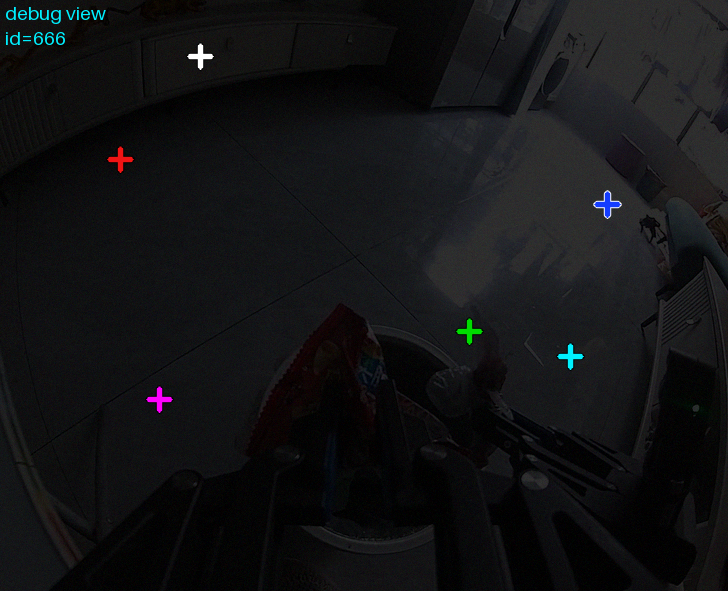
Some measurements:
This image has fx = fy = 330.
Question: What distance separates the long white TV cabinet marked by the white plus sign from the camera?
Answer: 83.1 centimeters

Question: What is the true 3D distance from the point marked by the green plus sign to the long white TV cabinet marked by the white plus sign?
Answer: 123.9 centimeters

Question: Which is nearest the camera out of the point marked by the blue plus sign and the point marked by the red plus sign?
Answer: The point marked by the red plus sign

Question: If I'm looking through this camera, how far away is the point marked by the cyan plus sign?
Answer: 84.0 centimeters

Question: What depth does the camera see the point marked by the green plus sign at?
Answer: 77.7 centimeters

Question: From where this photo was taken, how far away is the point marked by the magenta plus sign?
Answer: 49.5 centimeters

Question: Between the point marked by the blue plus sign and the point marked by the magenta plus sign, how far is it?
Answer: 247.7 centimeters

